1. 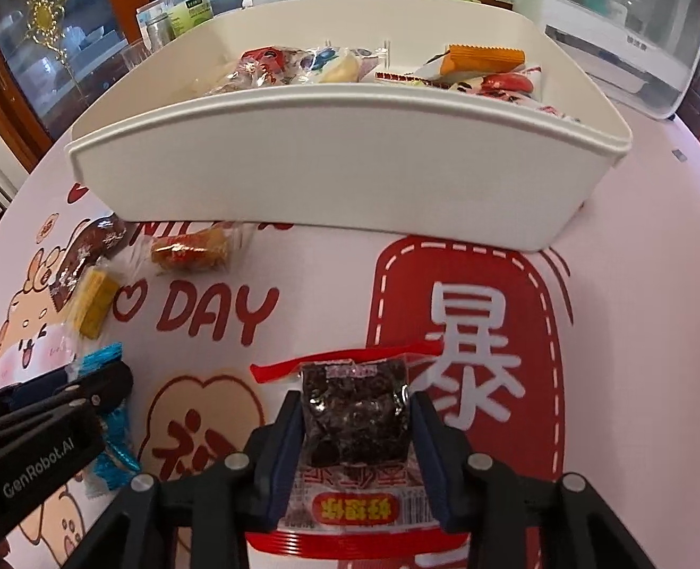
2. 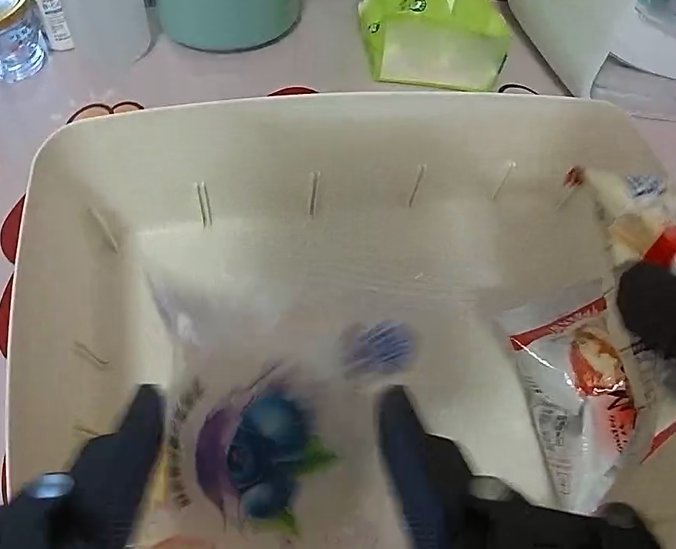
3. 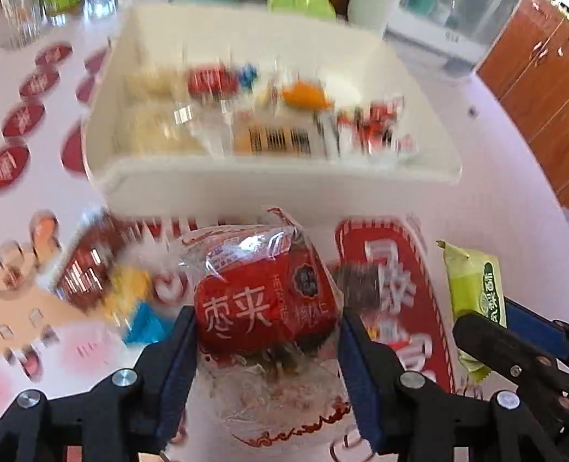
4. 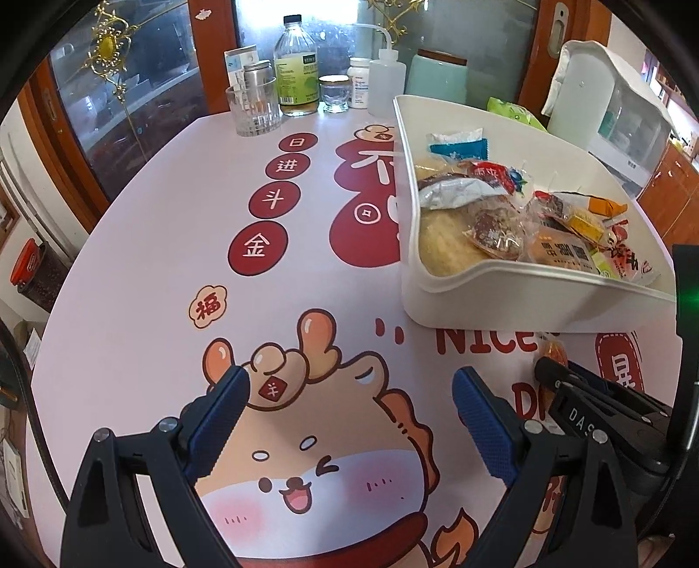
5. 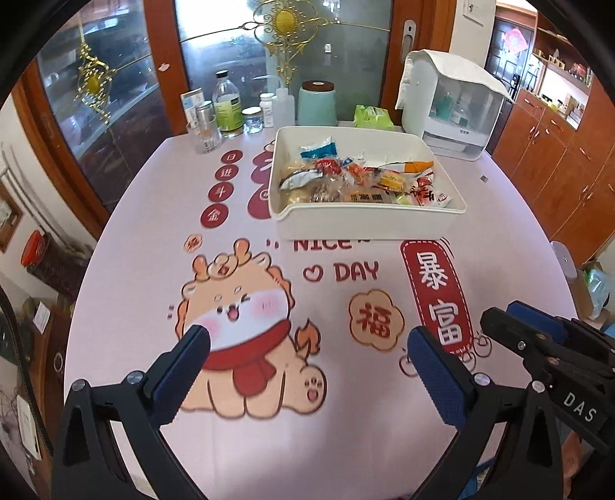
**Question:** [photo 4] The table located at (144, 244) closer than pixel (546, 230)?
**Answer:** No

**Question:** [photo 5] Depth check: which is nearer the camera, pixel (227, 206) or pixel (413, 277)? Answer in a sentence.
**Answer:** That's pixel (413, 277).

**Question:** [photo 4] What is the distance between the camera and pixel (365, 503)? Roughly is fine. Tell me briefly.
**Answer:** Somewhere near 125mm.

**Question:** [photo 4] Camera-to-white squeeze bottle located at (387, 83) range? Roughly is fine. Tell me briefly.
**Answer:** 329mm or so.

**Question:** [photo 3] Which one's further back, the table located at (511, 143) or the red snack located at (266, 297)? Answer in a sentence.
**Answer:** My answer is the table.

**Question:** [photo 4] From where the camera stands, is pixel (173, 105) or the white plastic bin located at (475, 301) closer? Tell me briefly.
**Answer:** the white plastic bin located at (475, 301)

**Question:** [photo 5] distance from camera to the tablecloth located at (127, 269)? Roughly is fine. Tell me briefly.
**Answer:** Approximately 347mm.

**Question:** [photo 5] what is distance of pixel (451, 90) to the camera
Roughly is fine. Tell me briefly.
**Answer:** Approximately 387mm.

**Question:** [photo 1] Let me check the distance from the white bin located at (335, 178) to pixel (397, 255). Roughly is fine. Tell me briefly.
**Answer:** Around 52mm.

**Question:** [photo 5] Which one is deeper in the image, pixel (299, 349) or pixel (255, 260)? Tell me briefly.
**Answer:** Pixel (255, 260), by depth.

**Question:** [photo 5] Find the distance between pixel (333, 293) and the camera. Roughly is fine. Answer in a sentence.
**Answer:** Its depth is about 329mm.

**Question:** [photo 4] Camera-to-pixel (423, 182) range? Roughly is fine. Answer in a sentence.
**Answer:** I'd estimate 197mm.

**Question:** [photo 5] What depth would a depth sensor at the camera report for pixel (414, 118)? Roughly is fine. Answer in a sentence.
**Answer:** It's about 505mm away.

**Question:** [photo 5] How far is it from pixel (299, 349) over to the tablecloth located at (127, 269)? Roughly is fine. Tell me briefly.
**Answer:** Roughly 342mm in a straight line.

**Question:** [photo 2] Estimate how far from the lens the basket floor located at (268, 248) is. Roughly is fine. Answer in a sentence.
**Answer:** Its depth is about 254mm.

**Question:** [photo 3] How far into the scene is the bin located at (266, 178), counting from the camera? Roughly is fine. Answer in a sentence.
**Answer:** I'd estimate 229mm.

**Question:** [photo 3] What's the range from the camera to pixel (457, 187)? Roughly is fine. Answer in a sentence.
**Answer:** It's 402mm away.

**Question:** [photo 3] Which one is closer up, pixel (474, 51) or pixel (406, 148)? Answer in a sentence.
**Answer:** The nearer one is pixel (406, 148).

